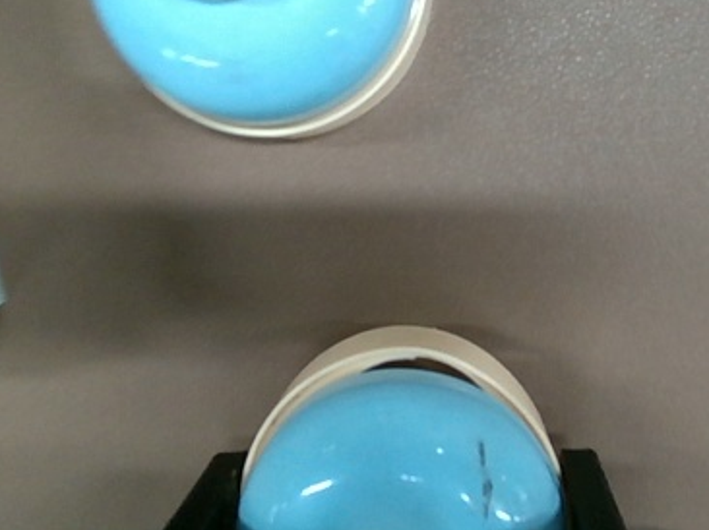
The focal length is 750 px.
The spot at pixel [90, 221] or the blue bell located at [405, 517], farther from camera?
Answer:
the spot at pixel [90, 221]
camera to the spot at pixel [47, 86] distance pls
Give it in centimeters. Write numbers in words.
Answer:
sixteen centimetres
Along the optical axis, what's the offset from the spot at pixel [463, 418] to the spot at pixel [72, 151] (centimeters)? Write numbers in words.
Answer:
three centimetres
Which one is farther, camera-wise: the spot at pixel [448, 449] or the spot at pixel [0, 318]?
Answer:
the spot at pixel [0, 318]
How far from the camera would you say the spot at pixel [343, 58] is (centimeters)? Write numbers in words.
Answer:
thirteen centimetres
what is distance between the spot at pixel [0, 318] and the spot at pixel [448, 449]
Give it in centimeters. Write numbers in words.
Answer:
ten centimetres
Distance, the spot at pixel [463, 418] to the blue bell located at [405, 517] (centimeters)? Write numbers in words.
Answer:
two centimetres
Any idea how far the spot at pixel [343, 58] is from the spot at pixel [47, 86] (centimeters)? Write numbers in words.
Answer:
seven centimetres
